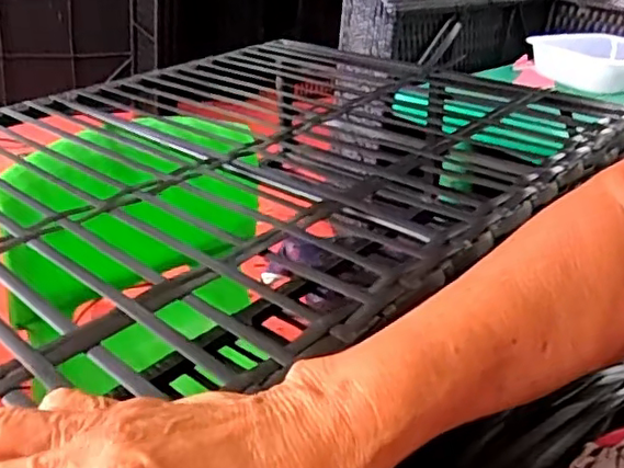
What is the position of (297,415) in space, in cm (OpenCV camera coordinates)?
(-0.5, 6.4, 24.0)

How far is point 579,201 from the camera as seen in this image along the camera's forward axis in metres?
0.34

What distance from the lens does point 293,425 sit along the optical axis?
0.24m

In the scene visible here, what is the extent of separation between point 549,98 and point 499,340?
452mm

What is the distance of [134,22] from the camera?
205.5 cm

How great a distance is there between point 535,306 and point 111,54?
2.01 metres

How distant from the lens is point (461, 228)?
0.42 m

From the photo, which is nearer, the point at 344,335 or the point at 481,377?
the point at 481,377

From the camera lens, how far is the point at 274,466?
0.22 metres

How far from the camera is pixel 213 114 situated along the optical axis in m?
0.81

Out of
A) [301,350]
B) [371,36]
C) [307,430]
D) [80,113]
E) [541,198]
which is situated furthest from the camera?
[371,36]

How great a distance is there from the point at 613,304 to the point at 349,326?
0.12m

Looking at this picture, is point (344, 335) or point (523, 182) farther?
point (523, 182)

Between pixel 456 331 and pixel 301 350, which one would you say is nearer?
pixel 456 331

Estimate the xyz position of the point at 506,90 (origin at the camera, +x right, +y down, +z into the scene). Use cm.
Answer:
(20.7, -15.3, 68.4)

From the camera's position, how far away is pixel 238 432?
23.0 centimetres

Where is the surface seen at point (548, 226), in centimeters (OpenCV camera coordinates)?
(11.9, -0.4, 32.7)

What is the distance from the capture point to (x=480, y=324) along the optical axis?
0.905 ft

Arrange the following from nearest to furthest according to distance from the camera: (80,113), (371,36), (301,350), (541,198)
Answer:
(301,350) < (541,198) < (80,113) < (371,36)

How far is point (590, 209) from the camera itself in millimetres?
324

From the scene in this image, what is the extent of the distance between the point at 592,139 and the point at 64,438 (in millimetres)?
479

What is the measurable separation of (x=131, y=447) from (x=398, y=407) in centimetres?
9.4

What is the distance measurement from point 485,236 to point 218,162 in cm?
21.7
